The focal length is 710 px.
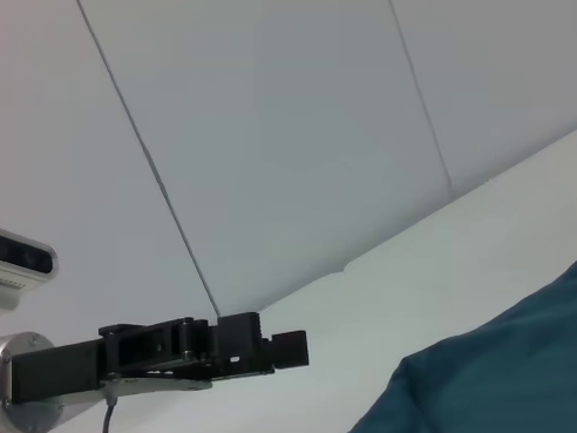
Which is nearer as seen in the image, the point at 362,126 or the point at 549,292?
the point at 549,292

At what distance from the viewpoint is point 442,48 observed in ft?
3.204

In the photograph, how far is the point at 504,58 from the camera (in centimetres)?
102.1

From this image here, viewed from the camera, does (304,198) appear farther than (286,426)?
Yes

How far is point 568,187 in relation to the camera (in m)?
0.848

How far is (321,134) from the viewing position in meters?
0.913

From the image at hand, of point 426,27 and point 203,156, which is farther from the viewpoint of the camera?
point 426,27

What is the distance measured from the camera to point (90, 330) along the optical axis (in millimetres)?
808

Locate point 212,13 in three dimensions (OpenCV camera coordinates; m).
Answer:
(-0.088, -0.237, 0.841)

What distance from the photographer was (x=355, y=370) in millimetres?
613

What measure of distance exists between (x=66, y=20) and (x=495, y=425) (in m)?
0.598

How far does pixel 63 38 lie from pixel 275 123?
263mm

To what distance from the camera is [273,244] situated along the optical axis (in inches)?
35.31

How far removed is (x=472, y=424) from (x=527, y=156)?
26.50 inches

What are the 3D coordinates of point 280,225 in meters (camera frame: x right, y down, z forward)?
(-0.010, 0.012, 0.900)

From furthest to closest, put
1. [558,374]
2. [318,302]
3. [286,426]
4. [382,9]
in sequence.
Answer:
1. [382,9]
2. [318,302]
3. [286,426]
4. [558,374]

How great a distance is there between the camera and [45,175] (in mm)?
778

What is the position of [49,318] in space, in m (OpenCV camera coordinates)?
(-0.267, 0.114, 0.789)

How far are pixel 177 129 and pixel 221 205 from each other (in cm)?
10.5

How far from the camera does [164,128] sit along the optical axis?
0.830m

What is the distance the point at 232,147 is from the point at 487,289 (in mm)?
356

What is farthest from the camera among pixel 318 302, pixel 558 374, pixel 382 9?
pixel 382 9

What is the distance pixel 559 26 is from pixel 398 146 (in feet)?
1.041
